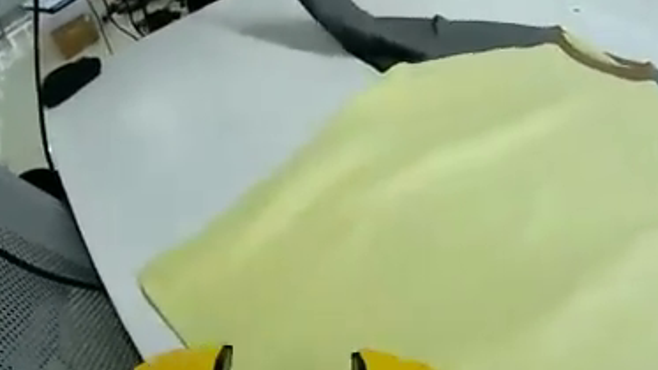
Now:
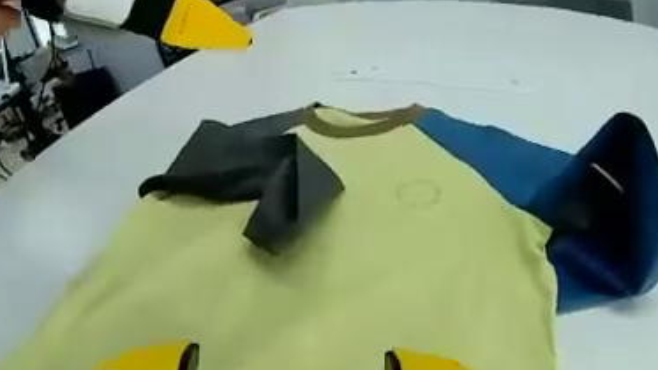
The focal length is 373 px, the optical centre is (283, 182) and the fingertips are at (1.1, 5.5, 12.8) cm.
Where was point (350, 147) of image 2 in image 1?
[601, 81]
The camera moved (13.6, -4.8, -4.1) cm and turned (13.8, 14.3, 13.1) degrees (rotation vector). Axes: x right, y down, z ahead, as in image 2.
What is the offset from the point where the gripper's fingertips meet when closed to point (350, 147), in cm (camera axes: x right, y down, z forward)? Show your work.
In image 1: (601, 81)
Lens distortion: too large to triangulate
Depth by eye ≈ 35.3 cm
Right of the camera = (x - centre x) · depth / focal length = (350 - 283) · 35.3 / 373 = 6.3 cm
Down from the camera = (y - centre y) · depth / focal length = (147 - 182) · 35.3 / 373 = -3.3 cm
Offset = (right, down, depth) - fingertips = (6.3, -3.3, 35.3) - (1.1, 5.5, 12.8) = (5.2, -8.8, 22.5) cm
Between the fingers? no
